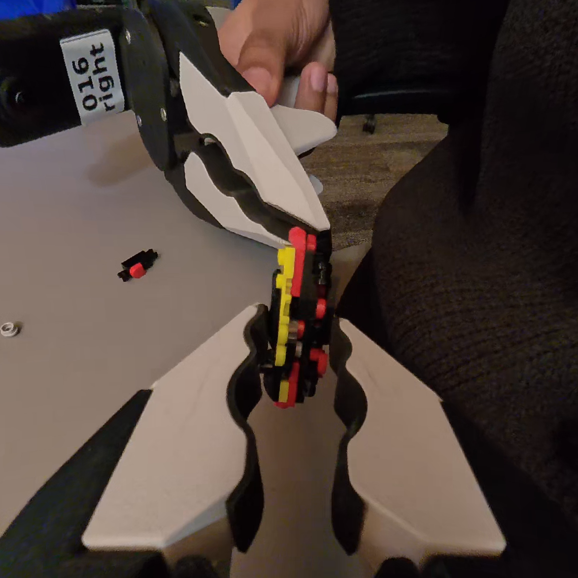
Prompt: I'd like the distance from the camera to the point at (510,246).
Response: 182 mm

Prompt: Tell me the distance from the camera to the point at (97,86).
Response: 238 mm

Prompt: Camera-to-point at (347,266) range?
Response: 278 mm

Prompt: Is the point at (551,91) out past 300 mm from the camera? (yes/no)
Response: No

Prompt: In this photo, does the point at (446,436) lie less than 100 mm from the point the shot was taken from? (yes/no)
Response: Yes

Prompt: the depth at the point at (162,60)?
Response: 204 mm

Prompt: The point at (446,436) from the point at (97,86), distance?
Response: 249 mm

